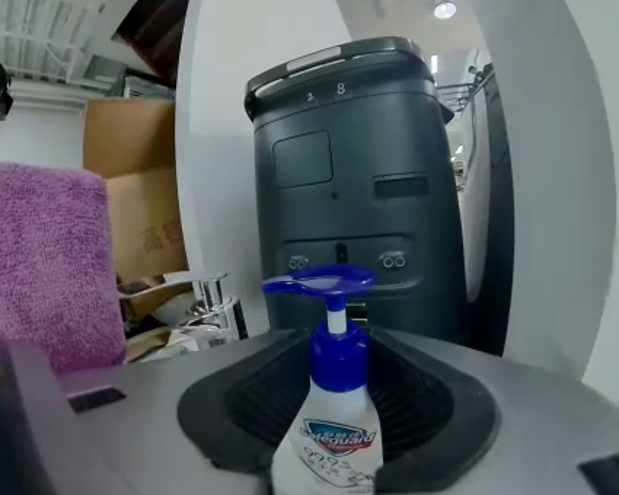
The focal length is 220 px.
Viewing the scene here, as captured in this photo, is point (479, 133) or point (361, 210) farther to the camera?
point (479, 133)

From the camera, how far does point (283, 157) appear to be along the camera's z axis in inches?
20.34

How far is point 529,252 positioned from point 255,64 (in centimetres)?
110.0

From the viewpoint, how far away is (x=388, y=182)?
42.5cm

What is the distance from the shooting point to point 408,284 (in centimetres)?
45.3

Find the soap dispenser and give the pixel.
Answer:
[329,440]

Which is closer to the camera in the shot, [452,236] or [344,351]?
[344,351]

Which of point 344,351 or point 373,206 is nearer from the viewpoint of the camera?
point 344,351

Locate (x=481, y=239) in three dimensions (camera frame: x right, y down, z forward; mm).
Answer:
(550, -14, 586)

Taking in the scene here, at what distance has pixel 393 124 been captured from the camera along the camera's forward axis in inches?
15.62

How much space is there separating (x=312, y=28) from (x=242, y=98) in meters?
1.15

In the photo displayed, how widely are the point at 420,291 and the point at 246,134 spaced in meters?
0.78

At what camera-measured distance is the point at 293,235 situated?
21.55 inches

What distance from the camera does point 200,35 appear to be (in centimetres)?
51.5

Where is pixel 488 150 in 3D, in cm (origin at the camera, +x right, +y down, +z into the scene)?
(52.4, -27.7, 48.3)

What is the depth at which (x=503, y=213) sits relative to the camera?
0.46 meters

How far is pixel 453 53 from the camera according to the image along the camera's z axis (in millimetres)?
3219

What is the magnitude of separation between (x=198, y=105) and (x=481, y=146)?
2.957ft
